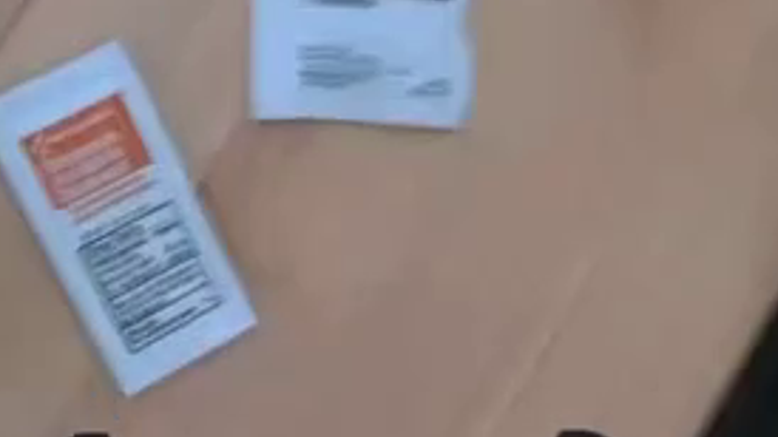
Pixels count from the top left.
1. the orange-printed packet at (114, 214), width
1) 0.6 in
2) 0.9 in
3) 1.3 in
3
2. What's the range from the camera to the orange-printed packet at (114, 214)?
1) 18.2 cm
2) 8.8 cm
1
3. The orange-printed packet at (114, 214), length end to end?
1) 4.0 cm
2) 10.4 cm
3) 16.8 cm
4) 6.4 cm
4
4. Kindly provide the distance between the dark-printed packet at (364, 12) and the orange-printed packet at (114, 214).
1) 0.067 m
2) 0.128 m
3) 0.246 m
1
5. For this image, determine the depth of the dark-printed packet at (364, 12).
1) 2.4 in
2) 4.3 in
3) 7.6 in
3
